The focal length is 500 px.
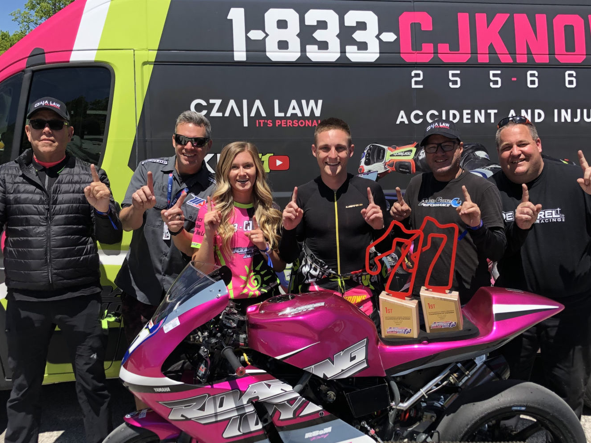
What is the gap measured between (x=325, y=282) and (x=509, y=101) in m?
1.83

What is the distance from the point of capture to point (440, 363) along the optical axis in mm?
2197

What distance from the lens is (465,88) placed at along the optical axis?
3259 mm

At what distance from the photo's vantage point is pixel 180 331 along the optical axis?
6.50ft

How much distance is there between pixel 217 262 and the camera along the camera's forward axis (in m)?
2.62

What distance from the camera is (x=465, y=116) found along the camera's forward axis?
10.8ft

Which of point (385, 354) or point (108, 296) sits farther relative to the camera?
point (108, 296)

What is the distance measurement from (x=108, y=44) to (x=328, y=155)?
164 centimetres

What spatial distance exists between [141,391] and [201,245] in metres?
0.78

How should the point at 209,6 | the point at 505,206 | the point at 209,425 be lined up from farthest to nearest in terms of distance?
1. the point at 209,6
2. the point at 505,206
3. the point at 209,425

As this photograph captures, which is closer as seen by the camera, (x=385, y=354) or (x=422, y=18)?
(x=385, y=354)

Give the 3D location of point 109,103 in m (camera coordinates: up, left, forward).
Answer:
(0.73, 1.15, 3.15)

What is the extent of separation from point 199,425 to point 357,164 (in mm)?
1882

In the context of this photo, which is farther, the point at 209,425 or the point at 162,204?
the point at 162,204

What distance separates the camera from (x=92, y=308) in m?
2.76

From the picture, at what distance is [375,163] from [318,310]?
1.46m

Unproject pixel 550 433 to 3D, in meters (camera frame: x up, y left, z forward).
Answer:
(-0.97, -1.17, 2.26)

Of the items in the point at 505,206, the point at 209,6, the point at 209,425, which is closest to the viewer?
the point at 209,425

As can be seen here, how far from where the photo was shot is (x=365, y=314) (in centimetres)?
217

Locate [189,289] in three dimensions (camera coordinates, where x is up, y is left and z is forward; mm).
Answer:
(-279, 434, 2089)

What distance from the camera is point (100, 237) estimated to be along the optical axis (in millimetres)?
2699

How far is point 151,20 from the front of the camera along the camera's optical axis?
3130 millimetres

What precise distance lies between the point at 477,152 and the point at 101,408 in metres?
2.76
